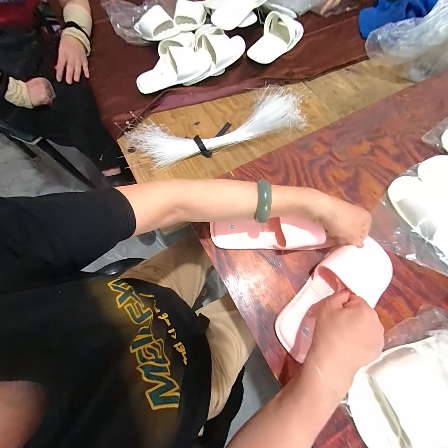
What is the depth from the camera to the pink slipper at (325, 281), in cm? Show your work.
Edges: (277, 338), (386, 253)
Real size across the line of sight ~ 21.6 cm
Size in the image = sqrt((386 - 277)**2 + (338 - 253)**2) = 138 px
Focal length ~ 200 px
Distance from the camera = focal length * real size / size in the image = 200 * 21.6 / 138 = 31.3 cm
